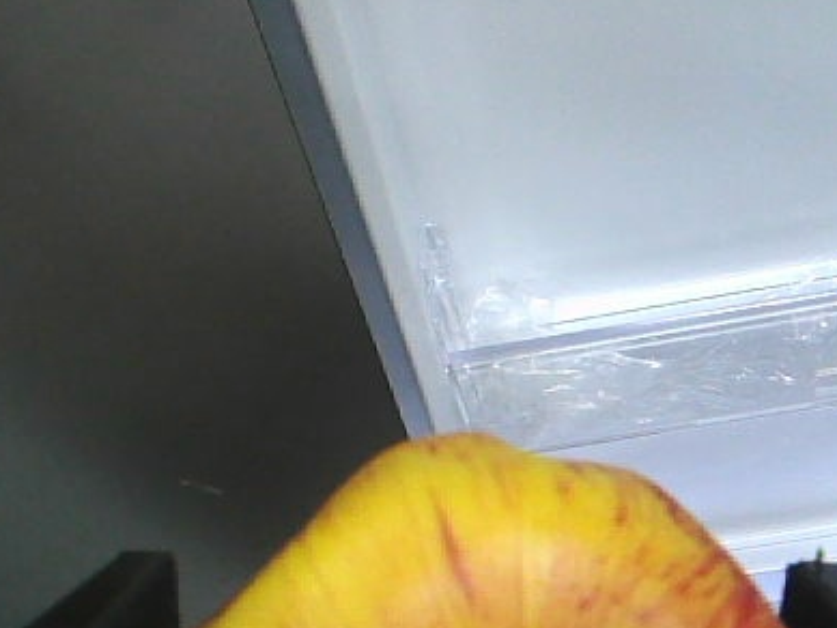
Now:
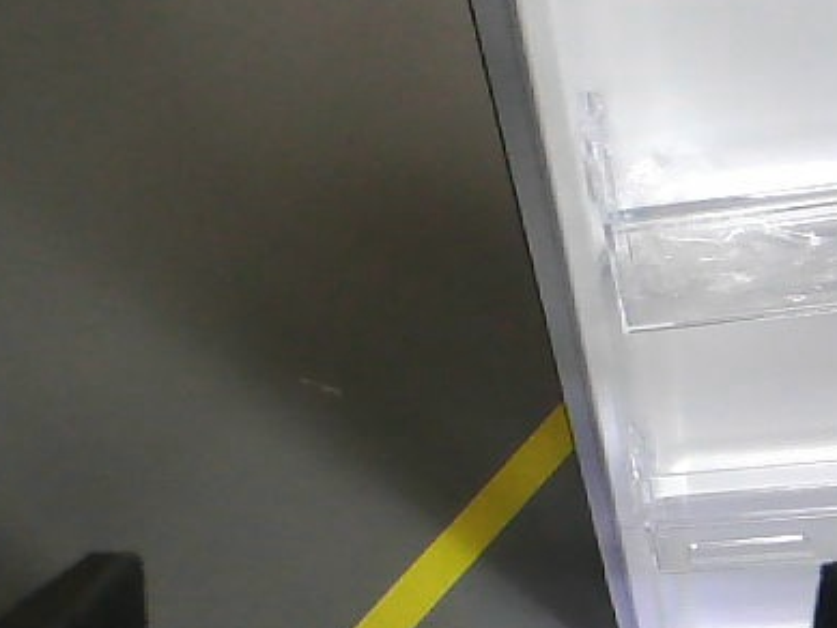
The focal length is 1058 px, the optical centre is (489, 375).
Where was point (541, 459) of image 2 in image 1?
hidden
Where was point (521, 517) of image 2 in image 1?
hidden
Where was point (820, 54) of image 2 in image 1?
[649, 186]
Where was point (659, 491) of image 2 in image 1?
hidden
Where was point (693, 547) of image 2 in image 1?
out of view
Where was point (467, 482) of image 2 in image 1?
hidden
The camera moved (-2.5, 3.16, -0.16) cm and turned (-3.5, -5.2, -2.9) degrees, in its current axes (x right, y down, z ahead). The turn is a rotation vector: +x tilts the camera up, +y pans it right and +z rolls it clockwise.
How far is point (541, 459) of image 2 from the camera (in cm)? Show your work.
Same point in image 1: hidden, so can't triangulate
Depth by eye: about 127.5 cm
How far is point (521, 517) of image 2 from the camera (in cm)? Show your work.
Same point in image 1: hidden, so can't triangulate
Depth by eye: about 122.6 cm
